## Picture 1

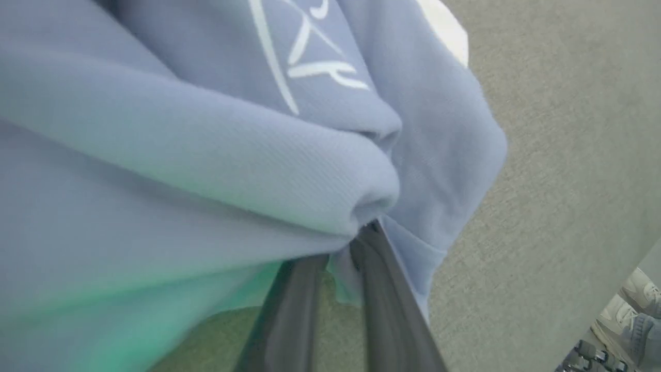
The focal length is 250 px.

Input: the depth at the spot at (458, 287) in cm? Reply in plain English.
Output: It's about 12.1 centimeters away.
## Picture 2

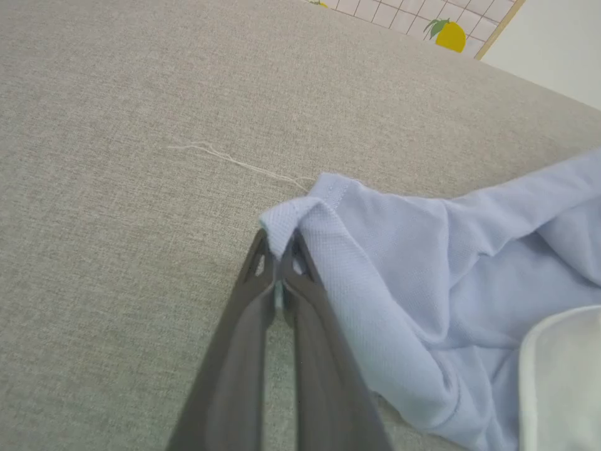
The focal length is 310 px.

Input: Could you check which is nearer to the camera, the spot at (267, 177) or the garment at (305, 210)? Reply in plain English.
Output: Pretty sure it's the garment at (305, 210).
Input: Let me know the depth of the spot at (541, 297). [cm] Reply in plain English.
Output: It's about 18.9 centimeters away.
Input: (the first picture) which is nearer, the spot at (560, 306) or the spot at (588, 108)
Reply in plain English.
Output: the spot at (560, 306)
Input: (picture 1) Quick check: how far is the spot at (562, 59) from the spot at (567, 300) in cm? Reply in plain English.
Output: It comes to 16.3 centimeters.
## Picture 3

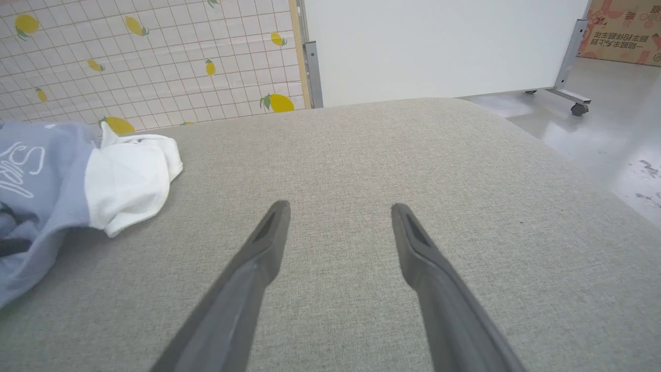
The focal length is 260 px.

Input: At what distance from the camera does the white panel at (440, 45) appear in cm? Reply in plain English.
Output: Around 102.4 centimeters.
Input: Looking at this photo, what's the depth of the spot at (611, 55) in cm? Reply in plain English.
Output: That's 187.0 centimeters.
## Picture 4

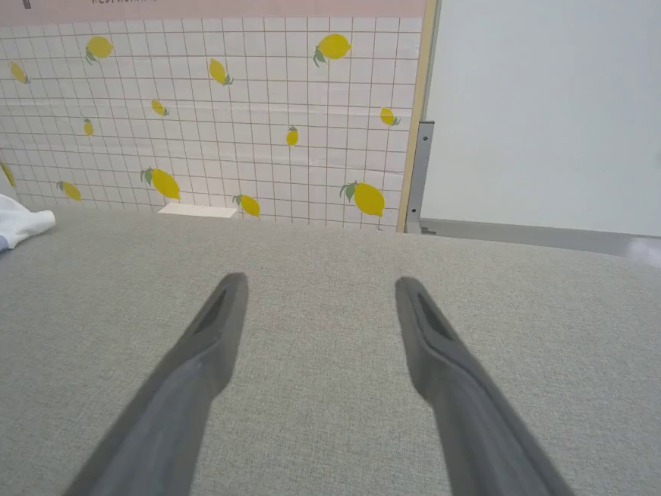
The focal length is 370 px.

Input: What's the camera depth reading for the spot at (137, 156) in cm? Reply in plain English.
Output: I'd say 102.7 centimeters.
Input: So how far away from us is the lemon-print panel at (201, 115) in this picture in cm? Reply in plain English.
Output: Approximately 94.3 centimeters.
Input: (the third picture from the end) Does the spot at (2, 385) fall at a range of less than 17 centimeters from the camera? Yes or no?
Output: yes
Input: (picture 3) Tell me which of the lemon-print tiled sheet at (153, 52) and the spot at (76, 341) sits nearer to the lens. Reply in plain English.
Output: The spot at (76, 341) is the nearer one.
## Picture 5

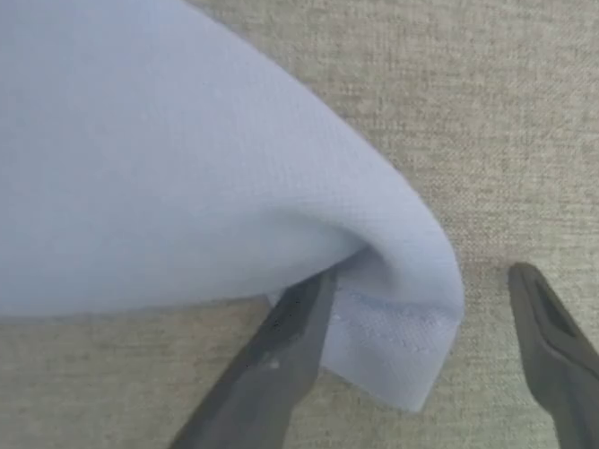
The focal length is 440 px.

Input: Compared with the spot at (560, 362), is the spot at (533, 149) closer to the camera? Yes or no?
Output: no
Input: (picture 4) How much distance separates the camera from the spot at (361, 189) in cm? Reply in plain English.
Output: Its depth is about 98.2 centimeters.
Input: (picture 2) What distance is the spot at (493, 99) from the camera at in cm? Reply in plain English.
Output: 30.9 centimeters from the camera.
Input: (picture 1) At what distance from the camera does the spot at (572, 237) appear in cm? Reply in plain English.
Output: Maybe 14.7 centimeters.
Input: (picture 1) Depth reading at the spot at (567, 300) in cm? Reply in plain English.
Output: The camera is 14.1 centimeters from the spot at (567, 300).
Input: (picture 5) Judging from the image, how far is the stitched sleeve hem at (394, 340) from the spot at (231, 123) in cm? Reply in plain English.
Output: Approximately 5.8 centimeters.
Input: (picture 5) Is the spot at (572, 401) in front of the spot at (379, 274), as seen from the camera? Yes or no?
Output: yes
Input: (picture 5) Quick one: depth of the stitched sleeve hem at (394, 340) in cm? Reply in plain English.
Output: It's roughly 10.0 centimeters from the lens.
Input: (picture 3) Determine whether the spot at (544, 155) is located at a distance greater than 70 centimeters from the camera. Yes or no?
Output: no
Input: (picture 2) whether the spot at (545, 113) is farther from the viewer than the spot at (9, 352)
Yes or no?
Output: yes
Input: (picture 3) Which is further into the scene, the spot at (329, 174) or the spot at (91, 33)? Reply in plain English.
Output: The spot at (91, 33) is the more distant one.
